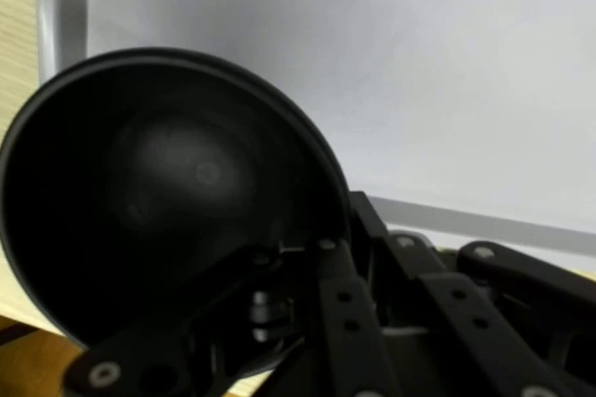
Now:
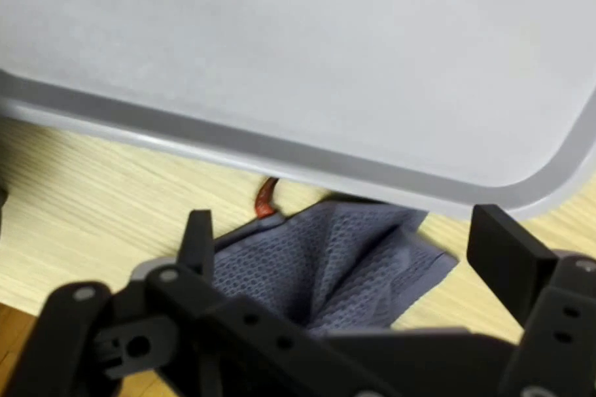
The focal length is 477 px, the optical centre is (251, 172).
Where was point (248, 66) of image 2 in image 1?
[367, 134]
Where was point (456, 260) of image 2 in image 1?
hidden
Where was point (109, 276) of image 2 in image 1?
hidden
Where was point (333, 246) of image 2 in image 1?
hidden
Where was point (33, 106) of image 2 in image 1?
hidden
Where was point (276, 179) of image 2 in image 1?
hidden
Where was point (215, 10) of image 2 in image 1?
[336, 85]
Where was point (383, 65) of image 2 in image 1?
[506, 126]
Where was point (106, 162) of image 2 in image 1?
hidden
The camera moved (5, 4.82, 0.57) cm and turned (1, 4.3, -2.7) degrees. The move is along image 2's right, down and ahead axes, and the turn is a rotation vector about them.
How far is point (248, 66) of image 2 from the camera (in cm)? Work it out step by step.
Match in image 1: (367, 134)
Lens distortion: small
Without the rotation = (367, 134) rotated by (-1, -4.3, 2.7) degrees = (331, 147)
Shift in x = 331 - 248 = 83 px
Pixels from centre = 331 - 251 = 80 px
Depth = (focal length * move right - pixels from centre * move ahead) / shift = (477 * 5 - 80 * 0.57) / 83 = (2385 - 45.6) / 83 = 2339.4 / 83 = 28.2 cm
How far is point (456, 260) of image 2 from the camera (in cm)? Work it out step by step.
Match in image 1: hidden, so can't triangulate
Depth ~ 35.2 cm
